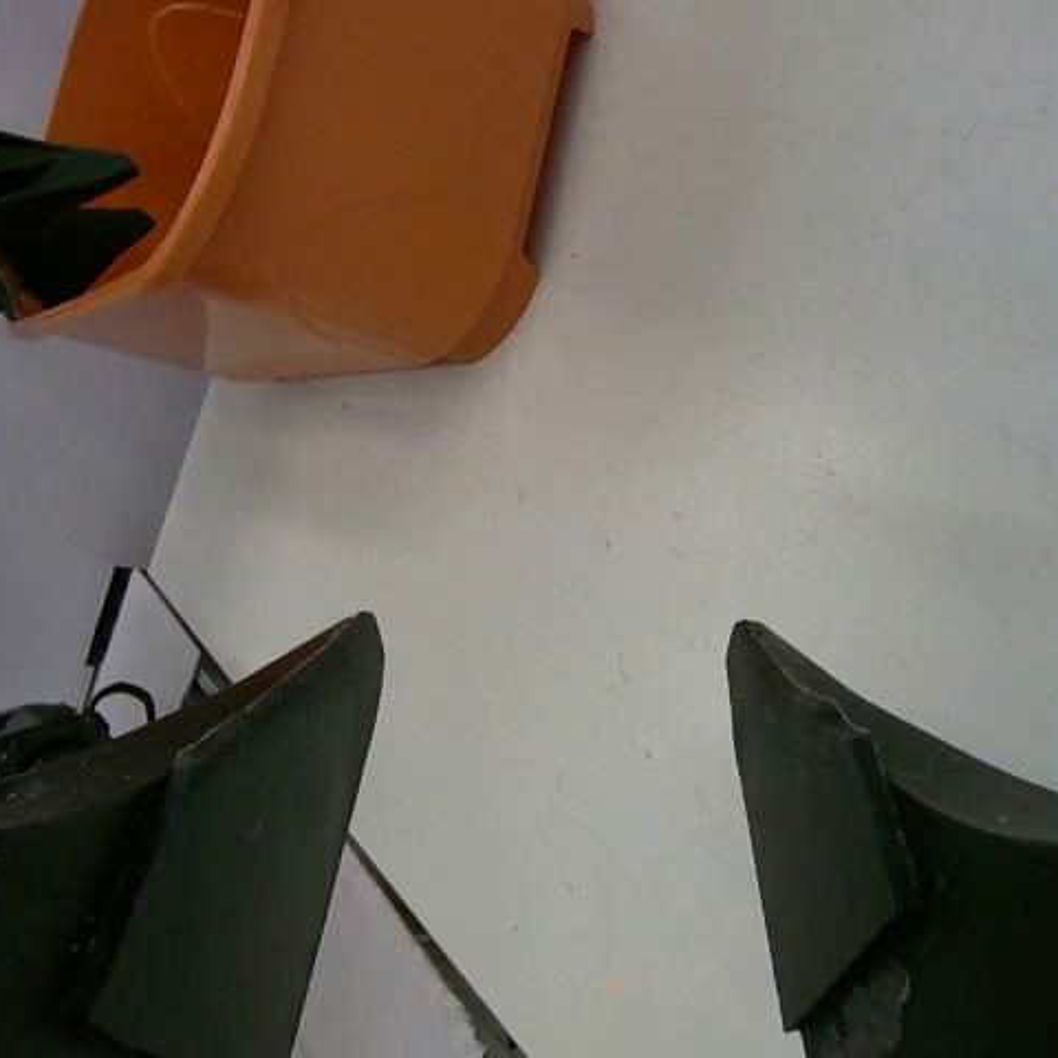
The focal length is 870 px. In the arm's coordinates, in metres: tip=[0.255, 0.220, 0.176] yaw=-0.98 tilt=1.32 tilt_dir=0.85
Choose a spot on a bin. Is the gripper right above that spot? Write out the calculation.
Bin: at (349, 201)
Spot straight below the gripper: (939, 724)
Gap right in the picture ≈ -0.170 m
Gap up in the picture ≈ 0.215 m
Picture right, in the arm's axes = (cos(yaw), sin(yaw)) = (cos(-0.98), sin(-0.98)) = (0.557, -0.830)
Picture up, in the arm's axes = (-sin(yaw), cos(yaw)) = (0.830, 0.557)
Move = gap right × picture right + gap up × picture up = -0.170 × (0.557, -0.830) + 0.215 × (0.830, 0.557) = (0.084, 0.261) m
Target = tip + move = (0.255, 0.220) + (0.084, 0.261) = (0.339, 0.481) m
Distance to move = √(0.084² + 0.261²) = 0.274 m
Lined up (within 0.02 m)? 0.274 ≥ 0.02, so no
